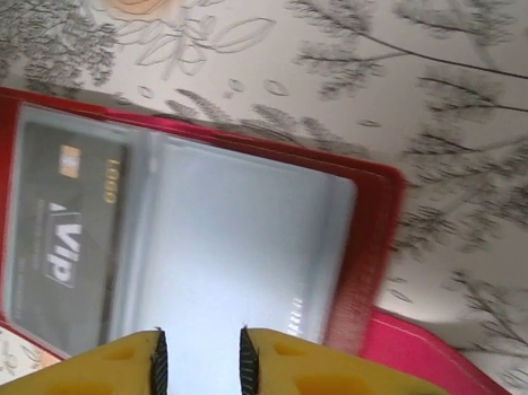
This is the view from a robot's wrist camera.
Input: How big is the gap between the gripper tips and the grey credit card? No need to be exact.
Output: 4in
